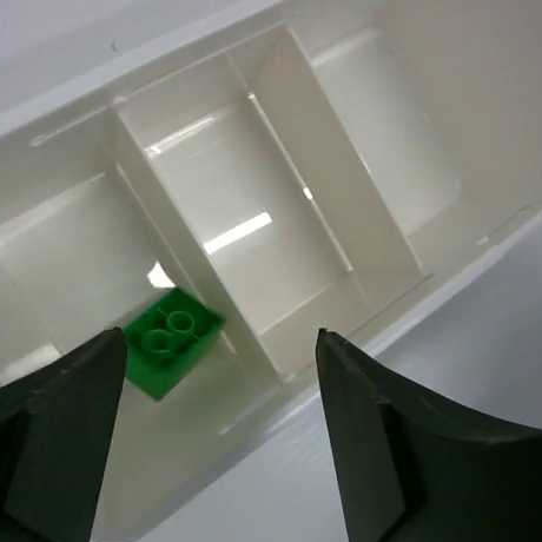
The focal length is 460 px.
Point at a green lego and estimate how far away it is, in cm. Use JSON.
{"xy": [173, 332], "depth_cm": 20.9}
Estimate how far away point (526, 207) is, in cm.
22.6
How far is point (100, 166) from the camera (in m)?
0.228
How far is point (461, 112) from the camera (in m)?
0.287
